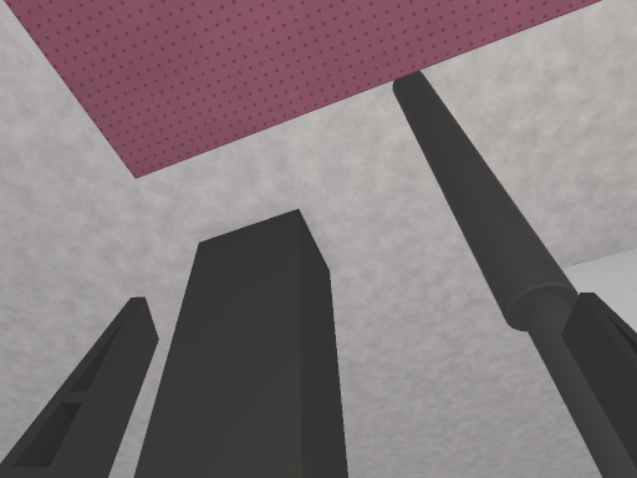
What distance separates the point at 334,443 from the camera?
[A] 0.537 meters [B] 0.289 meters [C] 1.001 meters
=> [C] 1.001 meters
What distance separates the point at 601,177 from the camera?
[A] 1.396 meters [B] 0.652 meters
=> [A] 1.396 meters
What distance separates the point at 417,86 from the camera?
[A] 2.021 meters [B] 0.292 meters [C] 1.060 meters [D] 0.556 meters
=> [C] 1.060 meters
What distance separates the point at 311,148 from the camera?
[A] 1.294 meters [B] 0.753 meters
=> [A] 1.294 meters
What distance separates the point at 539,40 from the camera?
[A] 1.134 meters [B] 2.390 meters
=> [A] 1.134 meters
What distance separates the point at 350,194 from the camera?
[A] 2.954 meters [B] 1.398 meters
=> [B] 1.398 meters
